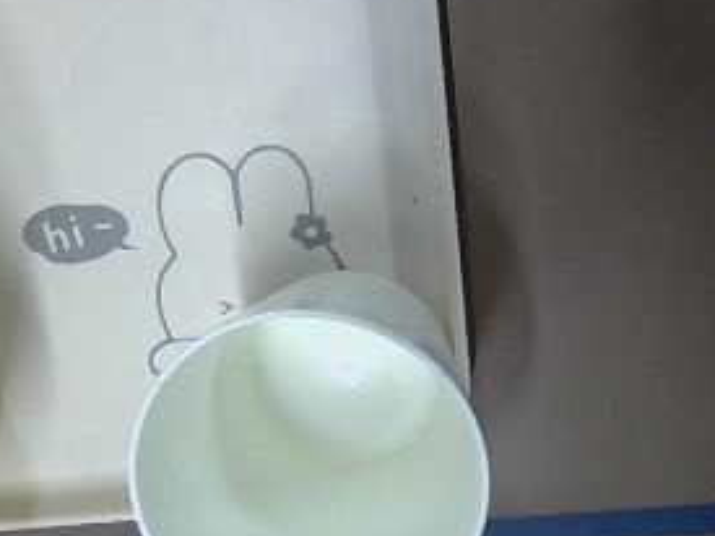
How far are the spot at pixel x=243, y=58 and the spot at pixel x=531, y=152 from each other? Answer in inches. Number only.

3

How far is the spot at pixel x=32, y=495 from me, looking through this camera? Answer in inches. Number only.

14

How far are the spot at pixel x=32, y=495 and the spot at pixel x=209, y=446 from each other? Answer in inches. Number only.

3

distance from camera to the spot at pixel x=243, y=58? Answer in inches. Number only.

13

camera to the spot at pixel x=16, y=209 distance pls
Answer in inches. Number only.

13

